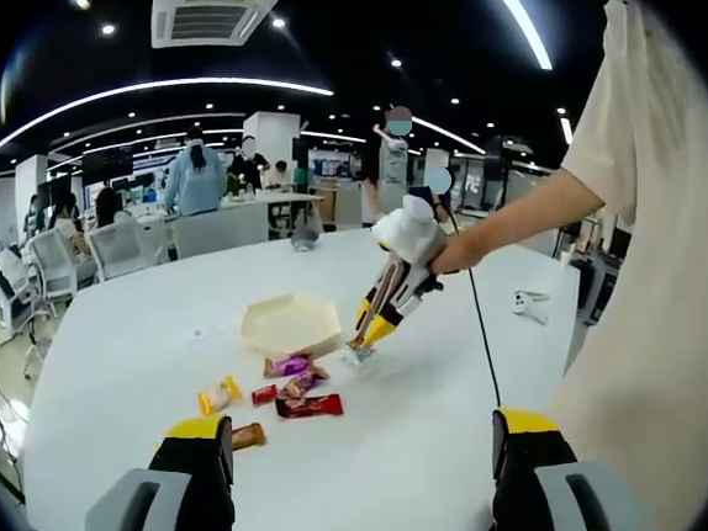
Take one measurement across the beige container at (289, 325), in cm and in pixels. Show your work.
True span ≈ 20.1 cm
Edges: (240, 330), (339, 324)
Span in the image = √((339 - 240)² + (330 - 324)²) = 99 px
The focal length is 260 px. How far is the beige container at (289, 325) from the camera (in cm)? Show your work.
Distance from the camera = focal length × true span / span in the image = 260 × 20.1 / 99 = 52.8 cm
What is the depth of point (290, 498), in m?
0.22
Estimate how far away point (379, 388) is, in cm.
40.1
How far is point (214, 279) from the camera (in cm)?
73.4
